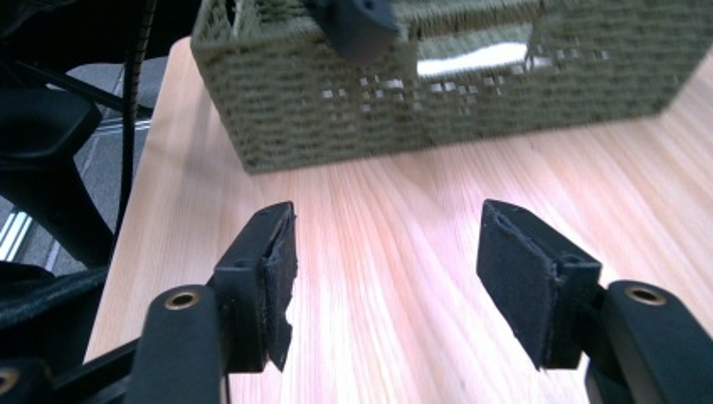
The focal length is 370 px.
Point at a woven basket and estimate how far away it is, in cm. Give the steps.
Position in the image: (438, 93)
Endpoints: (205, 86), (683, 86)
Size in the image = 683 - 205 = 478 px
Physical size ~ 38.9 cm
Distance from the camera = focal length * physical size / size in the image = 370 * 38.9 / 478 = 30.1 cm
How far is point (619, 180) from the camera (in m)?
0.29
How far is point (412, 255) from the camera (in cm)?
26.4
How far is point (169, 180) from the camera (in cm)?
32.4
